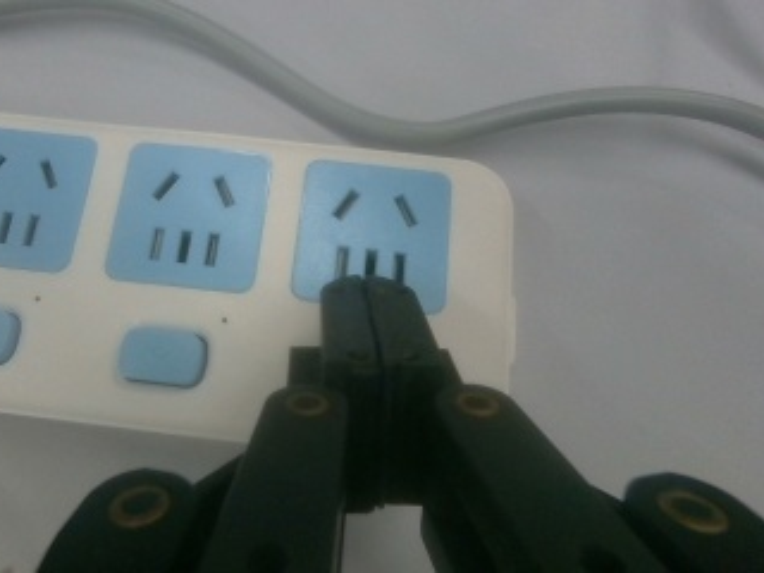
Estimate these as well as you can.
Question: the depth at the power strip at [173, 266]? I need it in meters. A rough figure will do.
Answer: Along the camera's viewing axis, the power strip at [173, 266] is 0.12 m out.

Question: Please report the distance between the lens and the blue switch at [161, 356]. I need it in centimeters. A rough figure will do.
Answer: From the viewpoint of this photo, the blue switch at [161, 356] is 11 cm away.

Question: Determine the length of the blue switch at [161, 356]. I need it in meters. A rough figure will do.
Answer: The object referred to as the blue switch at [161, 356] is roughly 0.02 m long.

